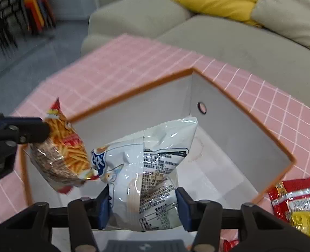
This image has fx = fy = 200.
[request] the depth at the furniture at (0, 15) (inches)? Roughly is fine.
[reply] 70 inches
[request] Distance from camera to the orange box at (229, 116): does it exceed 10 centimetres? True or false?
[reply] True
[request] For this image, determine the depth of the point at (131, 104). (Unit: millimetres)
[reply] 302 millimetres
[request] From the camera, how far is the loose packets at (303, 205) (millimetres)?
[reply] 235 millimetres
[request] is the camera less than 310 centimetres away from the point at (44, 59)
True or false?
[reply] True
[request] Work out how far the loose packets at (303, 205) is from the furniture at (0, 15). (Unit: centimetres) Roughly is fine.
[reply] 319 centimetres
